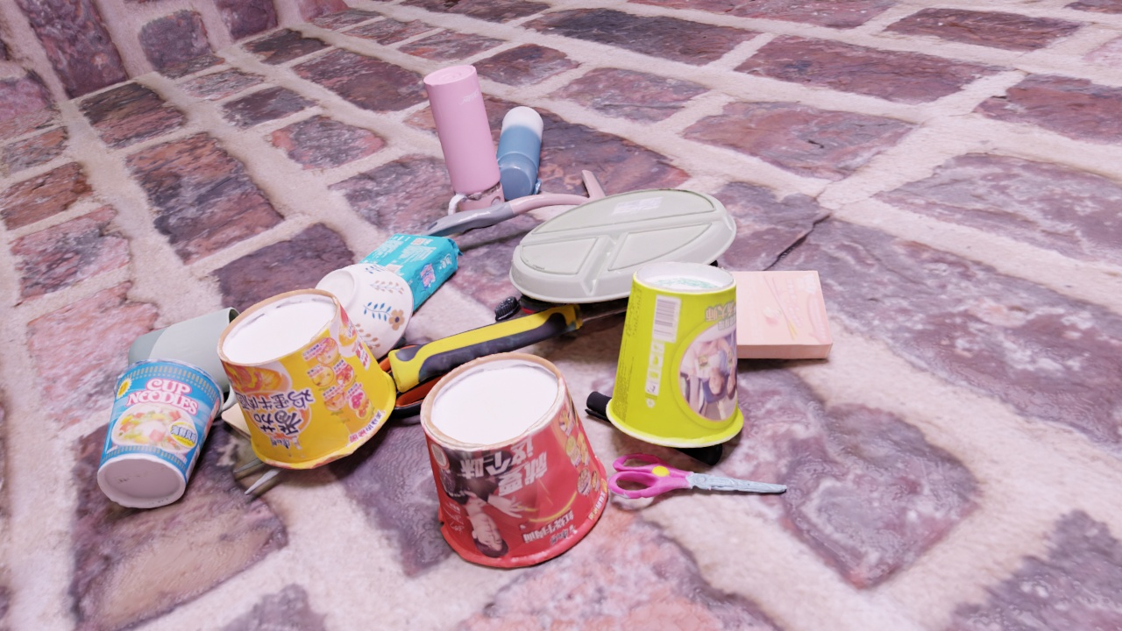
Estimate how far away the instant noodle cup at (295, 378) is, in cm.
71.4
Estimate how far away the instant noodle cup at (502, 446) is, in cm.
60.9
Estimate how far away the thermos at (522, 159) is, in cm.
116.1
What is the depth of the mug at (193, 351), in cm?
83.0
